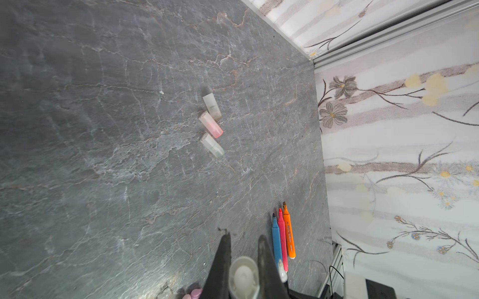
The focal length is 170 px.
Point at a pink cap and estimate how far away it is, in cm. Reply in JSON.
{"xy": [207, 119], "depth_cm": 22.6}
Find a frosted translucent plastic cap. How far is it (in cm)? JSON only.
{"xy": [243, 281], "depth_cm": 6.2}
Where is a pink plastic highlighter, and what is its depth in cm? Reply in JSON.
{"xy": [280, 213], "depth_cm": 35.5}
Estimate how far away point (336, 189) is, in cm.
70.3
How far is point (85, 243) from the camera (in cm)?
13.7
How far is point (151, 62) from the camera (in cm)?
18.7
